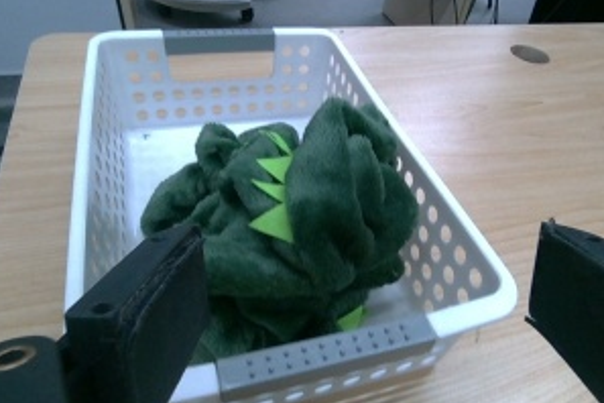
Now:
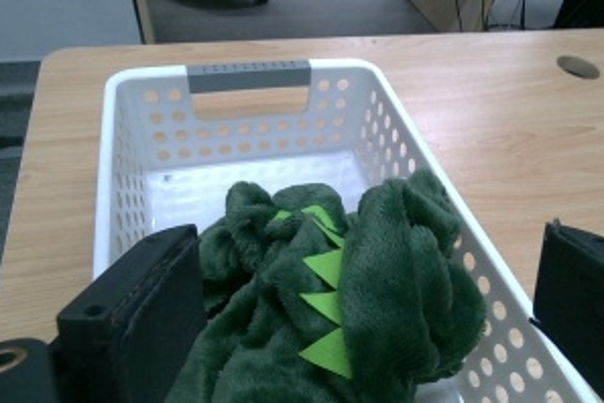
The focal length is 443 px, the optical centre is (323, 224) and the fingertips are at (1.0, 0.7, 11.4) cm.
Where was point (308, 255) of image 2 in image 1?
[261, 157]
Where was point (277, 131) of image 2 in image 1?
[246, 94]
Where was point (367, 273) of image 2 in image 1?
[306, 159]
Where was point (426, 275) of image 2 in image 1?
[360, 167]
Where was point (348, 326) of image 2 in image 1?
[290, 199]
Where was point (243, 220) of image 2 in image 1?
[209, 149]
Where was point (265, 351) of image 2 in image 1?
[222, 233]
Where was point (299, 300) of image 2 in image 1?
[251, 185]
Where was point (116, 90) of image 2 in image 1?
[98, 48]
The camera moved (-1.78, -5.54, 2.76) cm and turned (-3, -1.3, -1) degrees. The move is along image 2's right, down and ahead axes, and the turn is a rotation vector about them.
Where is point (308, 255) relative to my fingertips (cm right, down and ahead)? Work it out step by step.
Match in image 1: (261, 157)
Lens distortion: small
Without the rotation = (261, 157) rotated by (3, 1.3, 1) degrees = (272, 132)
Parallax in y = 132 - 255 = -123 px
Pixels from centre = 132 - 224 = -92 px
Depth = (focal length * move down - pixels from centre * move ahead) / parallax = (443 * (-5.54) - (-92) * 2.76) / (-123) = (-2454.22 - (-253.92)) / (-123) = -2200.3 / (-123) = 17.9 cm
Right of the camera = (x - centre x) * depth / focal length = (308 - 323) * 17.9 / 443 = -0.6 cm
Down from the camera = (y - centre y) * depth / focal length = (255 - 224) * 17.9 / 443 = 1.3 cm
From the fingertips = (right, down, depth) - fingertips = (-0.6, 1.3, 17.9) - (1.0, 0.7, 11.4) = (-1.6, 0.6, 6.5) cm
Would the fingertips close on that exact spot? no
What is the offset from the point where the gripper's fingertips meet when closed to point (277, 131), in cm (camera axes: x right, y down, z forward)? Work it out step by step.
Match in image 1: (246, 94)
Lens distortion: small
Without the rotation = (246, 94) rotated by (3, 1.3, 1) degrees = (258, 68)
Parallax in y = 68 - 131 = -63 px
Pixels from centre = 68 - 224 = -156 px
Depth = (focal length * move down - pixels from centre * move ahead) / parallax = (443 * (-5.54) - (-156) * 2.76) / (-63) = (-2454.22 - (-430.56)) / (-63) = -2023.66 / (-63) = 32.1 cm
Right of the camera = (x - centre x) * depth / focal length = (277 - 323) * 32.1 / 443 = -3.3 cm
Down from the camera = (y - centre y) * depth / focal length = (131 - 224) * 32.1 / 443 = -6.7 cm
From the fingertips = (right, down, depth) - fingertips = (-3.3, -6.7, 32.1) - (1.0, 0.7, 11.4) = (-4.3, -7.4, 20.7) cm
Would the fingertips close on that exact spot? no
